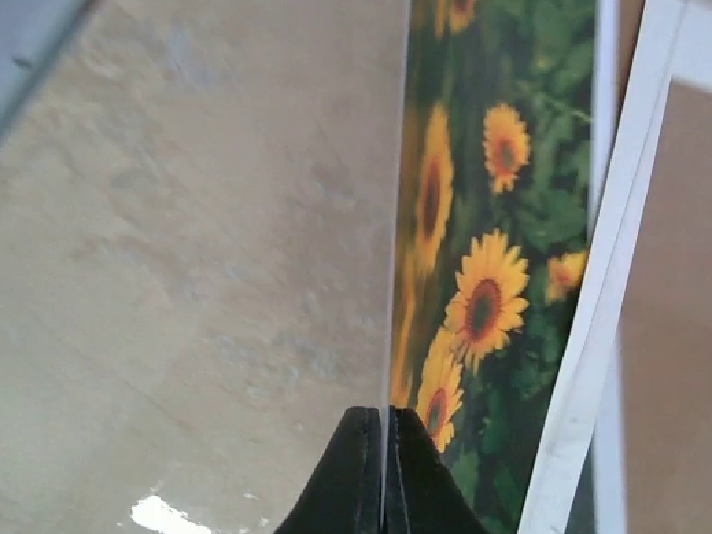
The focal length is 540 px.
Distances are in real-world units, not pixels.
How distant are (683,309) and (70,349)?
1.107 feet

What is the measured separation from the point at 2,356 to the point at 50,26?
180 mm

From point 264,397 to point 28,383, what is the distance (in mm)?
123

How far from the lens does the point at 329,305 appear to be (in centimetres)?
29.0

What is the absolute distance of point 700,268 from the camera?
11.77 inches

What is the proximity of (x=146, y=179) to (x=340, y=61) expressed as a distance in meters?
0.12

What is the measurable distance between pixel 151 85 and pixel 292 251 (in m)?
0.12

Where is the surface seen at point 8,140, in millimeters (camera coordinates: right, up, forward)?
(-186, 68, 290)

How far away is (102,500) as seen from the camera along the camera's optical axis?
0.28m

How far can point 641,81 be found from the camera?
0.986 ft

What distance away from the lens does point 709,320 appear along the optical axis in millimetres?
298

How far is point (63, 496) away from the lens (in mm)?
284

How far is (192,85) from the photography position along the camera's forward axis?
293mm

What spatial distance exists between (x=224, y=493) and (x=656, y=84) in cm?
33.2

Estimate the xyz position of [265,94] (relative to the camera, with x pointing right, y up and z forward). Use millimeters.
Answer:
(-50, 95, 294)

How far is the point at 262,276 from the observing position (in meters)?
0.29

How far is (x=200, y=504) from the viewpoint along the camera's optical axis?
28.4 centimetres

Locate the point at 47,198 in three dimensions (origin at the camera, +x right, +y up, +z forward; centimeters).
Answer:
(-16.4, 3.7, 28.8)
